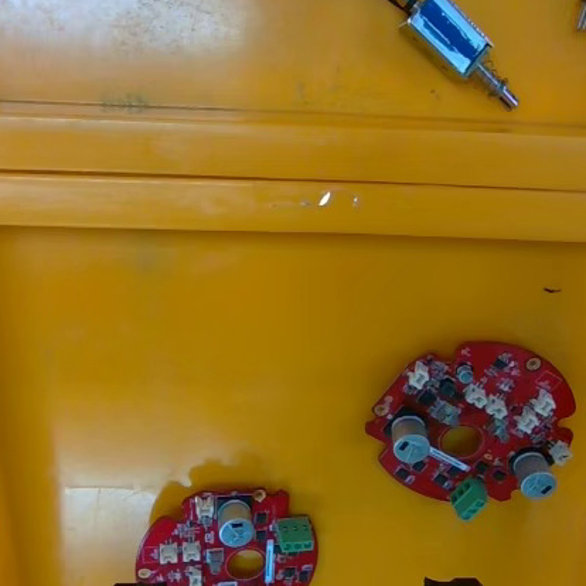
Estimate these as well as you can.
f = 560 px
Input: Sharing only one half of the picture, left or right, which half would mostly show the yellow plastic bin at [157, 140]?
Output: left
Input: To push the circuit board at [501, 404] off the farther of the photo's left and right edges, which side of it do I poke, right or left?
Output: right
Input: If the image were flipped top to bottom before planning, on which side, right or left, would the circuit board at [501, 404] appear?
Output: right
